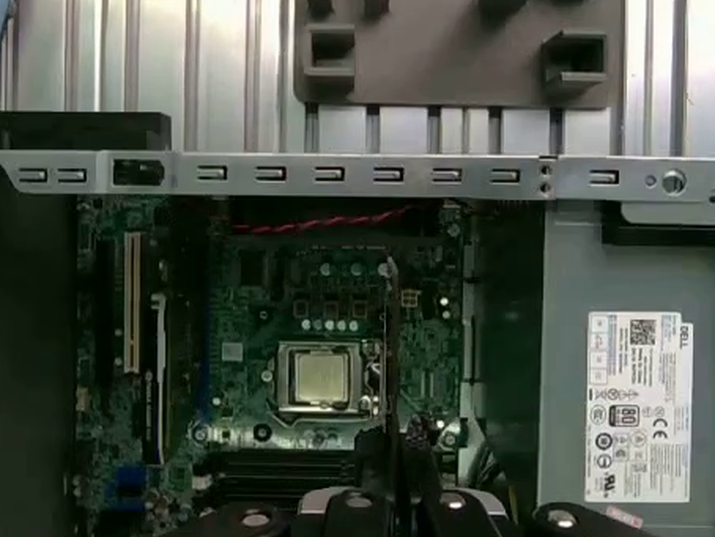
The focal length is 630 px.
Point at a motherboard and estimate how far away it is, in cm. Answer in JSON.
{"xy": [233, 329], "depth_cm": 39.3}
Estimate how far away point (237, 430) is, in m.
0.393
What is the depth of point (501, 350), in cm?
32.9
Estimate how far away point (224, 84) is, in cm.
40.3
